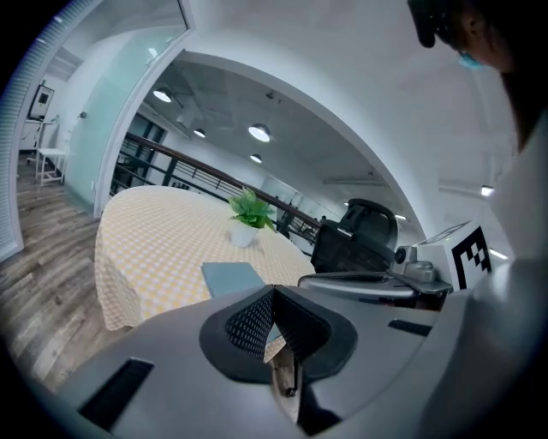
Prompt: Camera distance of point column 235, row 109?
a: 98 centimeters b: 564 centimeters c: 315 centimeters d: 176 centimeters
Response: c: 315 centimeters

Prompt: Compute the depth of point column 260, row 159 in camera coordinates.
a: 1062 centimeters b: 4867 centimeters c: 496 centimeters d: 2273 centimeters
Response: c: 496 centimeters

Prompt: Point column 187, row 160 or point column 340, row 276, farther from camera?
a: point column 340, row 276 b: point column 187, row 160
Response: b: point column 187, row 160

Prompt: Distance from camera to point column 274, row 124: does it exceed 200 centimeters?
a: Yes b: No
Response: a: Yes

Prompt: I need the actual distance from point column 171, row 253 to point column 187, row 160, not the on-screen one.
a: 33 centimeters b: 62 centimeters c: 18 centimeters d: 116 centimeters
Response: d: 116 centimeters

Prompt: Relative to the camera, is point column 311, row 134 nearer than point column 171, row 253?
a: No b: Yes
Response: a: No

Prompt: Work out how far point column 311, row 134 is from point column 274, row 124.
a: 243 centimeters b: 25 centimeters c: 53 centimeters d: 114 centimeters
Response: d: 114 centimeters

Prompt: What's the straight distance from point column 260, row 159 over to point column 340, row 276?
a: 236 centimeters b: 360 centimeters c: 549 centimeters
Response: c: 549 centimeters

